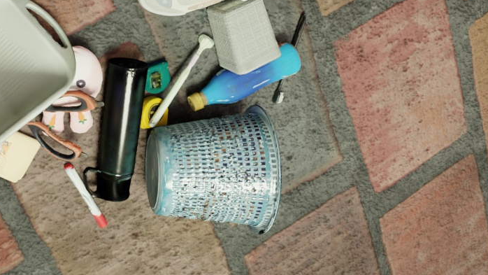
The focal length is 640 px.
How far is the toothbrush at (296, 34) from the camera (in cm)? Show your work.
Opposite edges: (302, 11), (276, 103)
Actual size across the line of sight: about 18.4 cm
Size in the image = sqrt((302 - 276)^2 + (103 - 11)^2) = 96 px
Distance = focal length * actual size / size in the image = 640 * 18.4 / 96 = 122.7 cm
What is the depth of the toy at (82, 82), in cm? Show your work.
Opposite edges: (92, 52), (55, 133)
Actual size across the line of sight: about 14.5 cm
Size in the image = sqrt((92 - 55)^2 + (133 - 52)^2) = 89 px
Distance = focal length * actual size / size in the image = 640 * 14.5 / 89 = 104.3 cm
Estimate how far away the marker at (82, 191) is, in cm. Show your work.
Opposite edges: (65, 163), (105, 226)
Actual size across the line of sight: about 13.3 cm
Size in the image = sqrt((105 - 65)^2 + (226 - 163)^2) = 75 px
Distance = focal length * actual size / size in the image = 640 * 13.3 / 75 = 113.5 cm
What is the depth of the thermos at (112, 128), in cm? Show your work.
Opposite edges: (128, 58), (103, 199)
Actual size across the line of sight: about 24.4 cm
Size in the image = sqrt((128 - 103)^2 + (199 - 58)^2) = 143 px
Distance = focal length * actual size / size in the image = 640 * 24.4 / 143 = 109.2 cm
